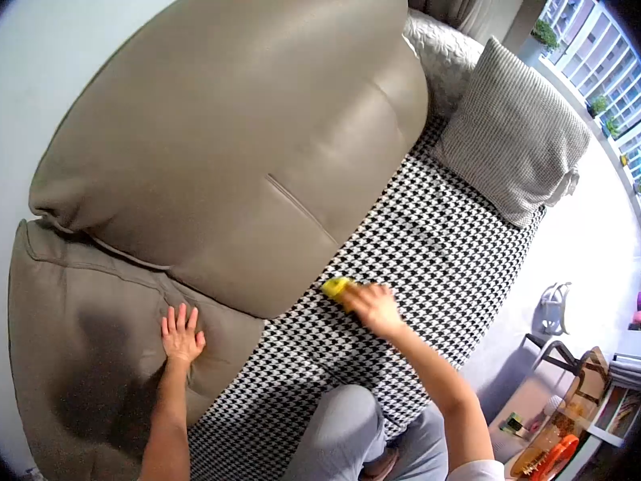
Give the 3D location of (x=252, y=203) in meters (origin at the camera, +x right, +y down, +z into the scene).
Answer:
(-0.115, -0.063, 0.405)

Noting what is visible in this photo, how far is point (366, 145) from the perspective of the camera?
0.455 metres

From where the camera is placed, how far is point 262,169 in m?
0.392

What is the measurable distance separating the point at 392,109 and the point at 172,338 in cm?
70.4

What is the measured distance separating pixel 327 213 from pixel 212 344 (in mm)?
394

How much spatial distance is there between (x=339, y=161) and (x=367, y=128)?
93 mm

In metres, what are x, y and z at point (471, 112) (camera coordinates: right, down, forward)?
(0.378, -0.312, 0.465)

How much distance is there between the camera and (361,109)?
423mm

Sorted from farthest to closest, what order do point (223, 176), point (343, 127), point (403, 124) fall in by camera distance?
point (403, 124)
point (343, 127)
point (223, 176)

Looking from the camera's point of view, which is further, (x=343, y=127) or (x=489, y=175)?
(x=489, y=175)

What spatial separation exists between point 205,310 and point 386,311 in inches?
15.25

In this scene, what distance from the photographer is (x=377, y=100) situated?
436 millimetres

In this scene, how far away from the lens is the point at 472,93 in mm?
439

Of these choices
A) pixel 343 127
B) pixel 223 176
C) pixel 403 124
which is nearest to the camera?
pixel 223 176

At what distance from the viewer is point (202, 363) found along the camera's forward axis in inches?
19.49

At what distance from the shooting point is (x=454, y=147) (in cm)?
54.0

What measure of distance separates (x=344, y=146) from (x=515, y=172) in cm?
43.7

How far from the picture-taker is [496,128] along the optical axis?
1.408 feet

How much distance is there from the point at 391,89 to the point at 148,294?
0.648 meters

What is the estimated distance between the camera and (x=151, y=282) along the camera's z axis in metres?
0.374

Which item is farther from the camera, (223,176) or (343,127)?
(343,127)

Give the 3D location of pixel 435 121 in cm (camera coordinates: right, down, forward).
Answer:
(36.0, -36.1, 63.5)
